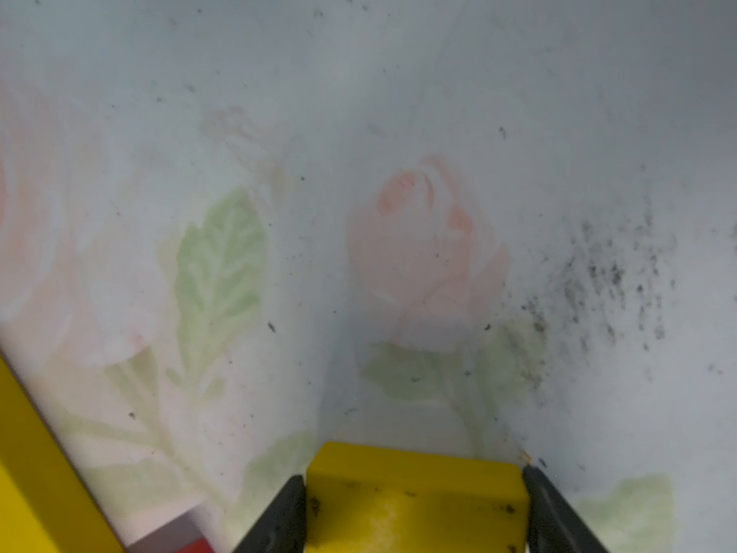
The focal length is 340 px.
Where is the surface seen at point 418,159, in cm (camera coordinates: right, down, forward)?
(1.4, -2.9, 9.1)

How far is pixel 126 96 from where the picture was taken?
0.108 metres

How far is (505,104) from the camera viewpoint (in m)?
0.085

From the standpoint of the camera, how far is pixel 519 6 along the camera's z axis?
0.083 meters

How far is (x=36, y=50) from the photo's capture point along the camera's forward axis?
0.372 ft

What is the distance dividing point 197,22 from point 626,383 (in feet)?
0.494

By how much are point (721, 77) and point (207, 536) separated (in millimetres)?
193

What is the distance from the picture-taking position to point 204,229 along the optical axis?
10.7cm

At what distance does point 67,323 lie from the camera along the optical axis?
0.120 metres

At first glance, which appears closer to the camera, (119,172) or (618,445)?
(618,445)

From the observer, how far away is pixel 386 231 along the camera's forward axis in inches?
3.73

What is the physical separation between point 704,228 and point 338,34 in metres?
0.106

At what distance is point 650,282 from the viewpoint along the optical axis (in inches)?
3.17

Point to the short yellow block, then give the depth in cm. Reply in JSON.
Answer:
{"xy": [415, 502], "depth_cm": 8.0}

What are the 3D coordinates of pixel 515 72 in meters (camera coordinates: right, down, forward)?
(0.038, -0.048, 0.084)

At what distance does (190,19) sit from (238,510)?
0.457ft

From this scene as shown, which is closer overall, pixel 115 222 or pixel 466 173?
pixel 466 173

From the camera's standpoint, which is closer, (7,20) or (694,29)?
(694,29)
